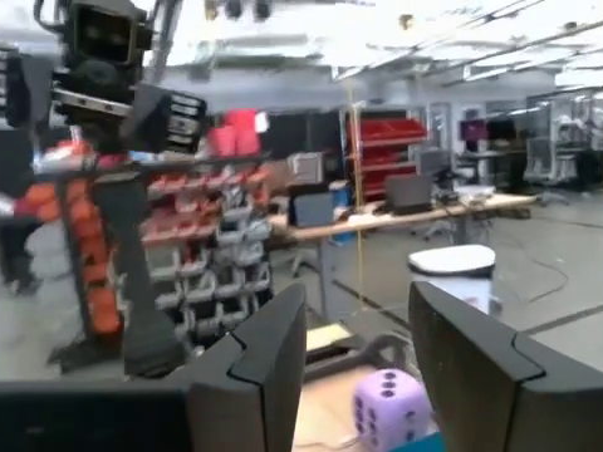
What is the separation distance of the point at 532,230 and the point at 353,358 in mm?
4764

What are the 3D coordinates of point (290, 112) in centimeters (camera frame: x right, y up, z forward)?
(-12.2, 136.8, 488.6)

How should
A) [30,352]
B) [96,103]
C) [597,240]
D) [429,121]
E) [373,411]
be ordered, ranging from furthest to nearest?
1. [429,121]
2. [597,240]
3. [30,352]
4. [373,411]
5. [96,103]

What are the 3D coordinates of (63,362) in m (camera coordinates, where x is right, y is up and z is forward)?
(-1.442, -0.827, 2.490)

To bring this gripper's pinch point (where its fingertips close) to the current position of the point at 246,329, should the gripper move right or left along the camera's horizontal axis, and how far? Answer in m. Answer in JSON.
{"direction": "left", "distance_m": 0.025}

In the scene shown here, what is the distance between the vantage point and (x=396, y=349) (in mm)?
743

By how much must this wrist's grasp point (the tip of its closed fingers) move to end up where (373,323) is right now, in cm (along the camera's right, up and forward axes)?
(48.9, -65.6, 267.9)

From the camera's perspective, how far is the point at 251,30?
4.58m

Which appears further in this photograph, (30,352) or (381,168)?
(381,168)

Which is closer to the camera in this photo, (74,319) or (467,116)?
(74,319)

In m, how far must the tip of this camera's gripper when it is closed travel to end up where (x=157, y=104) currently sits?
0.31

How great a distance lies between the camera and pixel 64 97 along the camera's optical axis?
0.34 m

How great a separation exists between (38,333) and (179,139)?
3372mm

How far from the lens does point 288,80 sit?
16.079 ft

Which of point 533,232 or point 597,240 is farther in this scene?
point 533,232

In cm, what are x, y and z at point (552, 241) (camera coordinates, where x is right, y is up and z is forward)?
(267.0, -16.6, 417.5)

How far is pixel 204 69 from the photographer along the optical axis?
473.4cm

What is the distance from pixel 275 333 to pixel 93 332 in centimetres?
290.2

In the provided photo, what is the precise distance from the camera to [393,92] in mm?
5165

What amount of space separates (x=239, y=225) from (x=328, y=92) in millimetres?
3246

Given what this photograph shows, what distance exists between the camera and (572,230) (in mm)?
4507

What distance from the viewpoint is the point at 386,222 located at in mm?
2482

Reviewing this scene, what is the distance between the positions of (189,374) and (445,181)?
3378 mm

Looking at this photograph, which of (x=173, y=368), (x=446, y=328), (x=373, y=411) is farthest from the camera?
(x=173, y=368)

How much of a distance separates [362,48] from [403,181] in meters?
2.93

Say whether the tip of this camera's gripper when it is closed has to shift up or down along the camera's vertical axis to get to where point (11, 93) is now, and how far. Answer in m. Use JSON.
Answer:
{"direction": "up", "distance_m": 0.123}

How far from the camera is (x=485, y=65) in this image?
17.297ft
